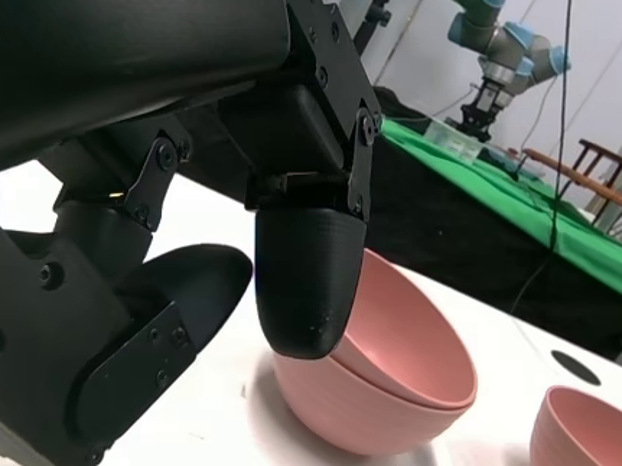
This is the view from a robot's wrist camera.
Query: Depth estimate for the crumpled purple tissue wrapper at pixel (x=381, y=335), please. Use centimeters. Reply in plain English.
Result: I can't find the crumpled purple tissue wrapper in this picture.
